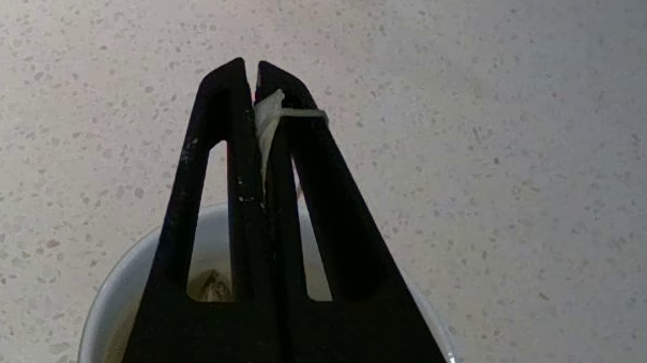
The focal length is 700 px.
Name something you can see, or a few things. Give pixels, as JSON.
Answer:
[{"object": "thread", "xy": [277, 110]}, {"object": "cup", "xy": [215, 242]}]

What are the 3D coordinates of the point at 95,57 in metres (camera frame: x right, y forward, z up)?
(-0.105, 0.309, 0.058)

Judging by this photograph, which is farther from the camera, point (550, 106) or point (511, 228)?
point (550, 106)

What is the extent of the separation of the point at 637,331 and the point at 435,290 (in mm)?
89

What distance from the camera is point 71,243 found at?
262 mm

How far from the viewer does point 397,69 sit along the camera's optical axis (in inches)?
14.21

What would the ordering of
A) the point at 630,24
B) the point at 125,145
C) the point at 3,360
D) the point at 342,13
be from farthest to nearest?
the point at 630,24, the point at 342,13, the point at 125,145, the point at 3,360

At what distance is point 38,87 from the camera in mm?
291

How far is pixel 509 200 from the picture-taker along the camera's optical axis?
339 mm

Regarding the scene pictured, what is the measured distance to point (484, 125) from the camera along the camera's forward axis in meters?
0.36

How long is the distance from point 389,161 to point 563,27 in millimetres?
155

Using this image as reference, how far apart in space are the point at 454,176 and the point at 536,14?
13.4 cm

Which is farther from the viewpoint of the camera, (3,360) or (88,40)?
(88,40)

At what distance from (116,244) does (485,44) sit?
229 mm

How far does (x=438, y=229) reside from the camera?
0.32 metres

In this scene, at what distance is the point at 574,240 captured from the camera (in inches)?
13.36

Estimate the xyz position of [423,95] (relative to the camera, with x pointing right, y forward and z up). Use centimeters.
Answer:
(4.8, 35.7, 4.3)

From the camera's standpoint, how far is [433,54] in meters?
0.37
